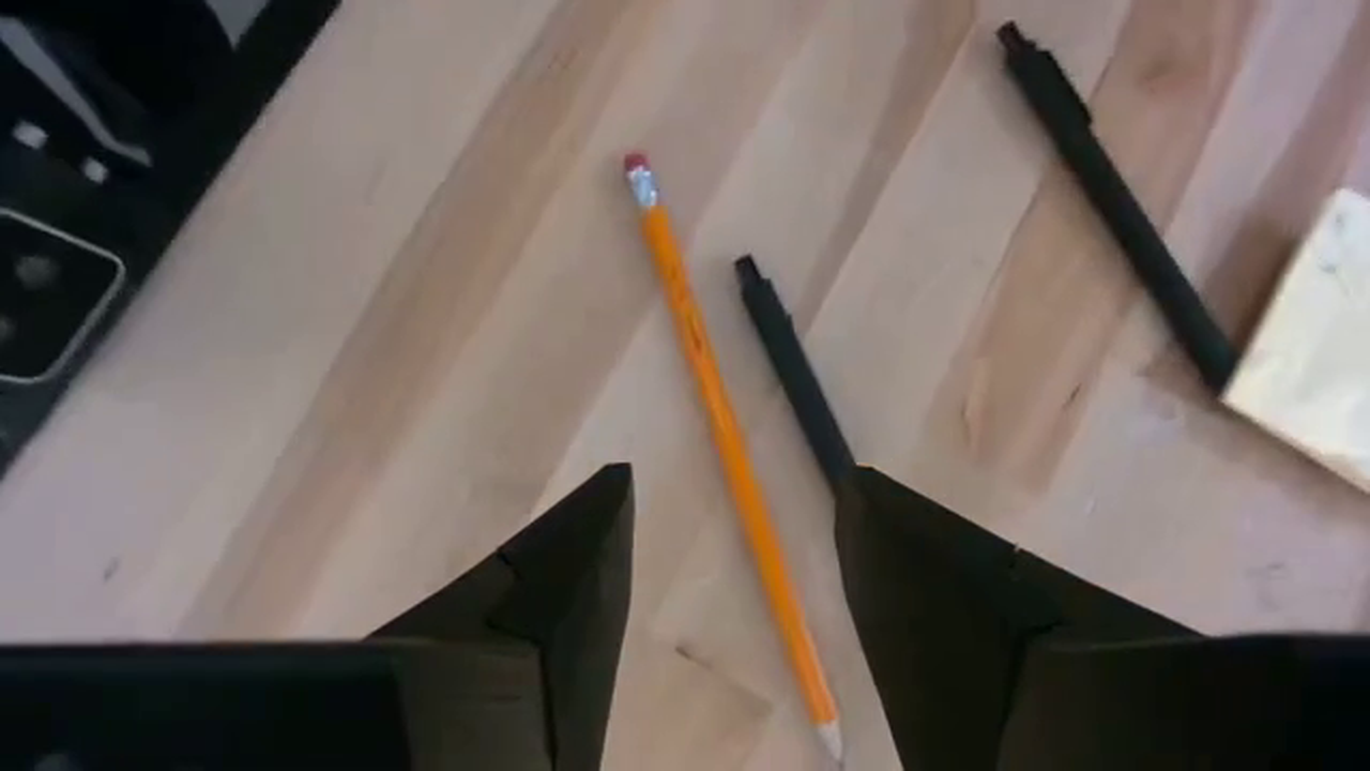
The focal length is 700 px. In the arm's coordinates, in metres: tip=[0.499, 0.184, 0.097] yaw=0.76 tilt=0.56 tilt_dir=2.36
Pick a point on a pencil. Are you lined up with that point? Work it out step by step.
Pencil: pixel (750, 502)
Going straight down, the gripper lands at: (724, 507)
Error right in the picture ≈ 0.007 m
Error up in the picture ≈ 0.002 m
Picture right, in the arm's axes = (cos(yaw), sin(yaw)) = (cos(0.76), sin(0.76)) = (0.725, 0.689)
Picture up, in the arm's axes = (-sin(yaw), cos(yaw)) = (-0.689, 0.725)
Move = error right × picture right + error up × picture up = 0.007 × (0.725, 0.689) + 0.002 × (-0.689, 0.725) = (0.004, 0.006) m
Goal = tip + move = (0.499, 0.184) + (0.004, 0.006) = (0.503, 0.190) m
Length of the move = √(0.004² + 0.006²) = 0.007 m
Lined up (within 0.02 m)? 0.007 < 0.02, so yes
